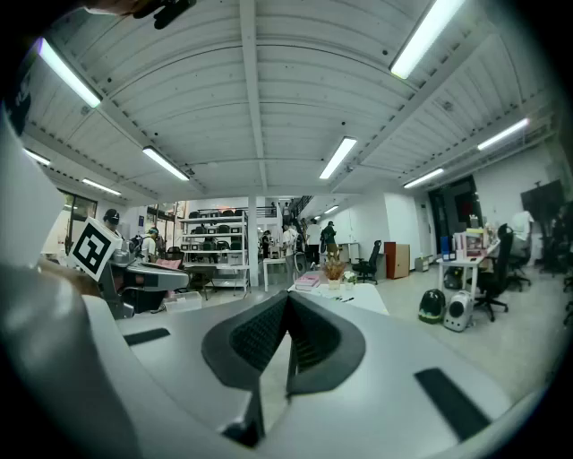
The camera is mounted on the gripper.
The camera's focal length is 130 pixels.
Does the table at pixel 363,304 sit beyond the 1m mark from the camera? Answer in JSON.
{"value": false}

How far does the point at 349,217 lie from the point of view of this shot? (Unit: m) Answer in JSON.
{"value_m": 4.769}

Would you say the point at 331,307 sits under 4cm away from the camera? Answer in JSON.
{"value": false}

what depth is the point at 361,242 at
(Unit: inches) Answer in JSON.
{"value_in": 160.9}

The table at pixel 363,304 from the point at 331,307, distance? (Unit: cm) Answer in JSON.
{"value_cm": 84.4}

